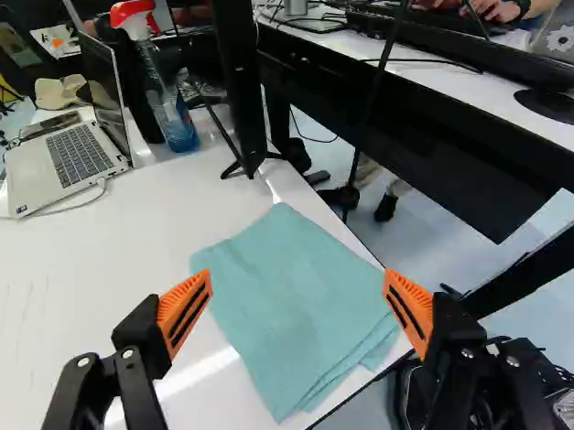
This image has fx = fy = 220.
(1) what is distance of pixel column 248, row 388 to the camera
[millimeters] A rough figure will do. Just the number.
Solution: 226
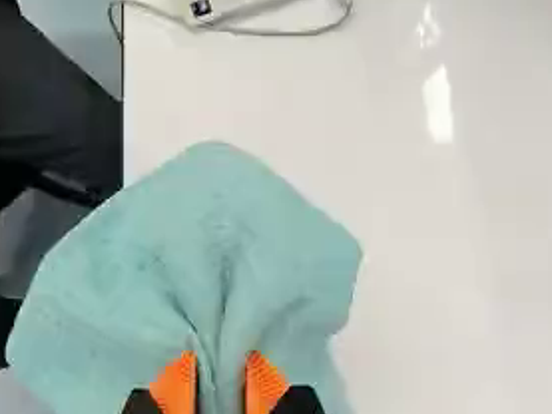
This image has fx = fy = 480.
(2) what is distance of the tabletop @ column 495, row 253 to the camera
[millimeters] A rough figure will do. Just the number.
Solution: 431
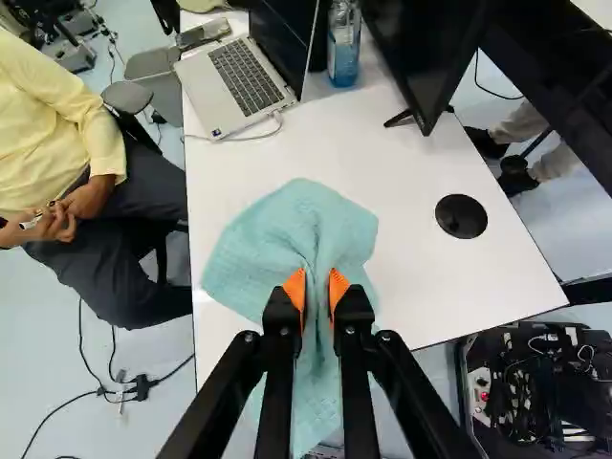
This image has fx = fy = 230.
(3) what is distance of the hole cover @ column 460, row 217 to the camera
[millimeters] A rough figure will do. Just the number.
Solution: 407
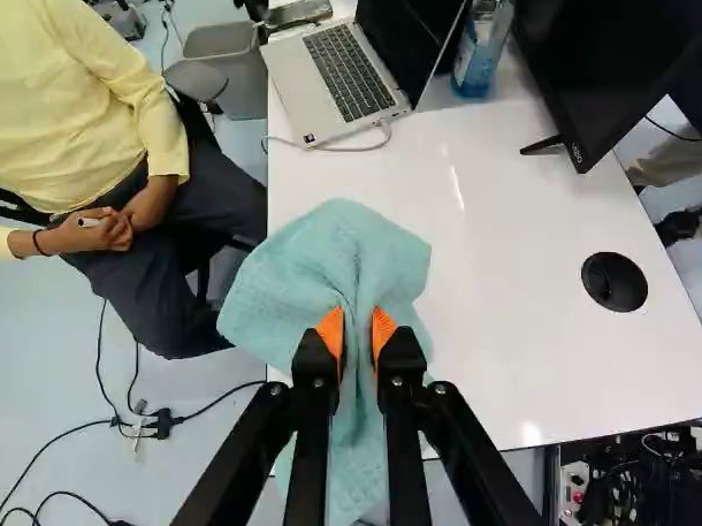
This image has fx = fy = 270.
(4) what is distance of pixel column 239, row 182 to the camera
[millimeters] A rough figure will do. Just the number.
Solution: 720
